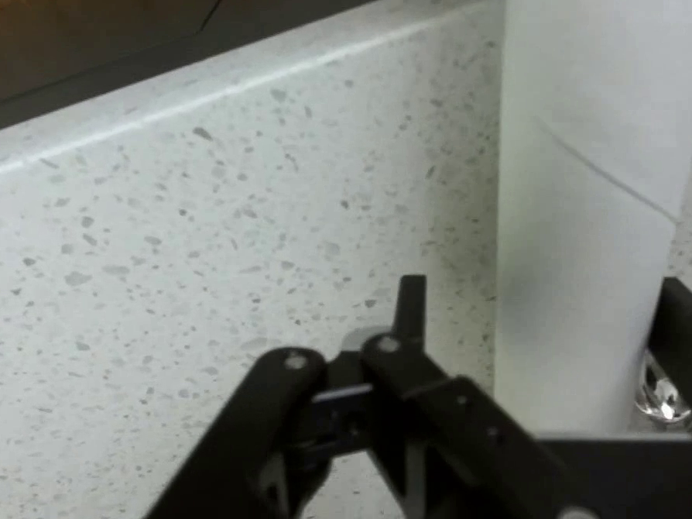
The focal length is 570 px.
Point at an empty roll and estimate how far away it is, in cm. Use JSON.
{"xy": [583, 256], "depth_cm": 14.1}
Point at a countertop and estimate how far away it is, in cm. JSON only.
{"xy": [203, 286], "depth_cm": 17.4}
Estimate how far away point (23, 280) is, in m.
0.161
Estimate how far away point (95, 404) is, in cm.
19.4
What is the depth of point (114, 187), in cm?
15.0
